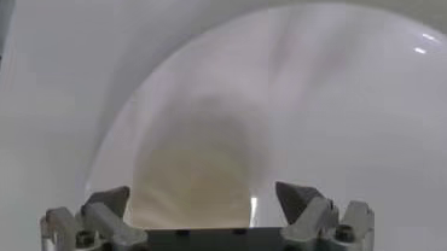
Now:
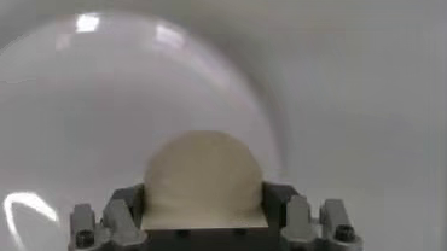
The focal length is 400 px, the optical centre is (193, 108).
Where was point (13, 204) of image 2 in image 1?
hidden
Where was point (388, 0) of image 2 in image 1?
out of view
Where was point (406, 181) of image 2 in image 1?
out of view
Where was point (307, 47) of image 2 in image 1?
out of view
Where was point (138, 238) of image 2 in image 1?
on the gripper
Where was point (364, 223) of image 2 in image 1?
out of view
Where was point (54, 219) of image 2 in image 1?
out of view
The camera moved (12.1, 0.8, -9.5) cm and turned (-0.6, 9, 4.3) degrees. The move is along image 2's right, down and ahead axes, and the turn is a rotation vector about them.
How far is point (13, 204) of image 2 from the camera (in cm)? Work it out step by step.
In image 1: hidden, so can't triangulate
Estimated depth: about 36.5 cm
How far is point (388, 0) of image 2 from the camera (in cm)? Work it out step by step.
In image 1: out of view, so can't triangulate
Estimated depth: about 42.4 cm
